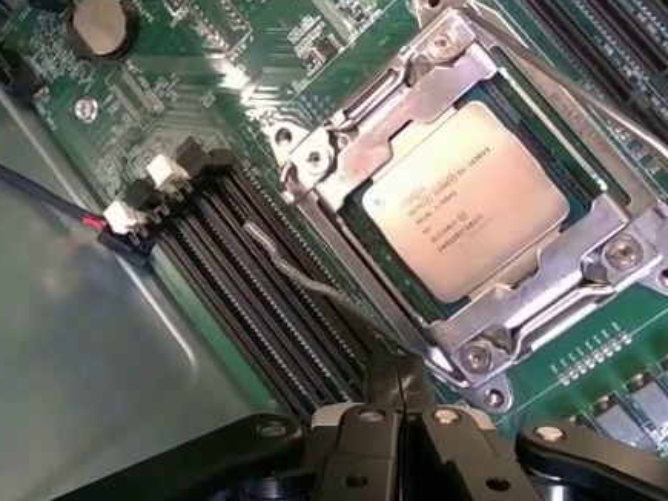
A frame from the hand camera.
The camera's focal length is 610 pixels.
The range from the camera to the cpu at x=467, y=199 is 0.155 m.
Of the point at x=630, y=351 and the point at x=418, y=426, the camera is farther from the point at x=630, y=351.
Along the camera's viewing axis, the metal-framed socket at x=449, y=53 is 0.152 m out.
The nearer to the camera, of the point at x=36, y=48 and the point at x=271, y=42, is the point at x=271, y=42.
